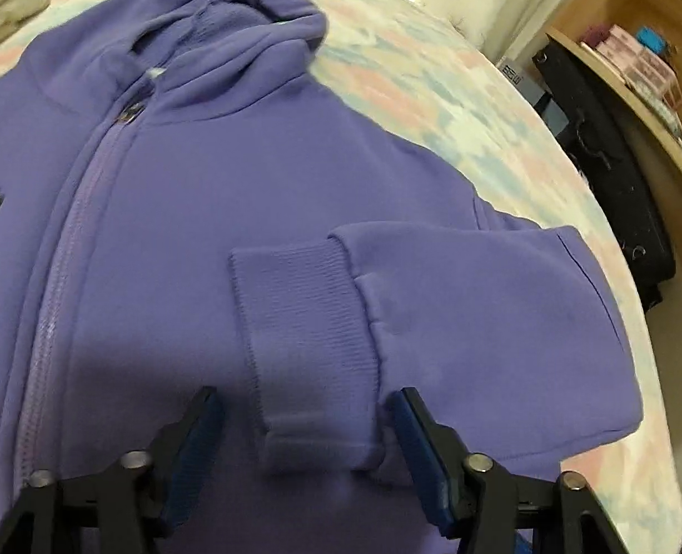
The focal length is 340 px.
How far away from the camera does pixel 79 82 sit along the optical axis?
14.2cm

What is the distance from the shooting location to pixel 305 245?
0.468ft

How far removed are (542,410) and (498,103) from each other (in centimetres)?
49.2

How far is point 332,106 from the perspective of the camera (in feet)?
0.728

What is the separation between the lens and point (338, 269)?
5.52 inches

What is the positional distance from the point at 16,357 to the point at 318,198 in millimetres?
149

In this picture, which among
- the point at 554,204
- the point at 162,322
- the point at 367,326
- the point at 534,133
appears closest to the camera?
the point at 162,322

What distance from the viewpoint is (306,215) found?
0.517 feet

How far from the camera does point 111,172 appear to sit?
125 mm

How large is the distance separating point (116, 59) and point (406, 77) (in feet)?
1.003

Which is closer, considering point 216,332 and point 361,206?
point 216,332

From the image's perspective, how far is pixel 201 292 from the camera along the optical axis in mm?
118

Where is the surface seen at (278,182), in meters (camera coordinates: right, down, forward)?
(-0.030, -0.047, 0.162)

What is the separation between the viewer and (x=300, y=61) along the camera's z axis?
0.698ft

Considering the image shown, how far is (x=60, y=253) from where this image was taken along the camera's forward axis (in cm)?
9.8

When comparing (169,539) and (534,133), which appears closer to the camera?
(169,539)

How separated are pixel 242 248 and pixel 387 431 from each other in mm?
90

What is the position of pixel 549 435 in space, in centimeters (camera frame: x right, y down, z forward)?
(10.9, 7.6, 13.6)

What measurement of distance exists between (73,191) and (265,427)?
126 mm

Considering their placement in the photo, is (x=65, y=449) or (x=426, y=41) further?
(x=426, y=41)

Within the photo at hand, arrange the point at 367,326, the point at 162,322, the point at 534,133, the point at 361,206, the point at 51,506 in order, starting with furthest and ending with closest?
1. the point at 534,133
2. the point at 361,206
3. the point at 367,326
4. the point at 162,322
5. the point at 51,506

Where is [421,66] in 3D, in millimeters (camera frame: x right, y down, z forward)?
(115, -285, 392)

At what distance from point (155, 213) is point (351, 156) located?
4.69 inches
